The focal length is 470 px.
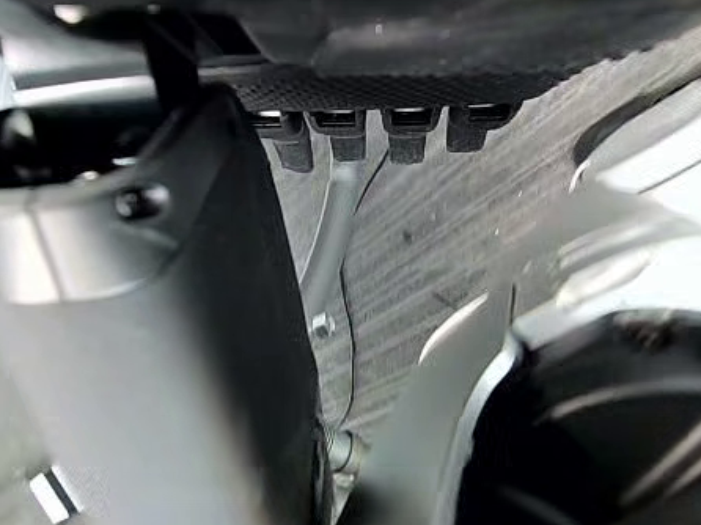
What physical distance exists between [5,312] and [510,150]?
65.2cm

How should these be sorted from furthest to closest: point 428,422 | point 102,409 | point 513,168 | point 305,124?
1. point 513,168
2. point 305,124
3. point 428,422
4. point 102,409

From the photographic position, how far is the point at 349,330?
3.059 feet

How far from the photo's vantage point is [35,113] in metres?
0.054

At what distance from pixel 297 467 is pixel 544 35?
66 millimetres

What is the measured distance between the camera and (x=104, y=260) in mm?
45

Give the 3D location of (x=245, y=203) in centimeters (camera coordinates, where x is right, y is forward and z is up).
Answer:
(-1.3, 5.8, 0.7)

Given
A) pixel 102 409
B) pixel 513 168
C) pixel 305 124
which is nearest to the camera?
pixel 102 409

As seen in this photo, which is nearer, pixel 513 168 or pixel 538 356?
pixel 538 356

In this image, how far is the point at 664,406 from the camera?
0.069 meters

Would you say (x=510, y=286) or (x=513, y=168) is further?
(x=513, y=168)

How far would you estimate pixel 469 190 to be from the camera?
684mm

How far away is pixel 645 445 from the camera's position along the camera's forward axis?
0.079 m

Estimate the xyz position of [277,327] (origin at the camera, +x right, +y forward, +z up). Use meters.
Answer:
(-0.010, 0.063, -0.009)

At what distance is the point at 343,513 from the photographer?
0.290ft

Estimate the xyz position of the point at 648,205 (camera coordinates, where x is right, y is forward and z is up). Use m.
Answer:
(0.055, 0.086, 0.011)

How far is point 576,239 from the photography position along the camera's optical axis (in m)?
0.084

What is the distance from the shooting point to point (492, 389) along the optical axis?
0.319 ft

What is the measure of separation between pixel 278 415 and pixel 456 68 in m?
0.052

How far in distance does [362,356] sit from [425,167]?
407 mm

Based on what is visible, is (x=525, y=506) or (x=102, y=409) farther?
(x=525, y=506)

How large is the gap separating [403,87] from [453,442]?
66mm

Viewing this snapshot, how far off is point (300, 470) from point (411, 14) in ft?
0.207
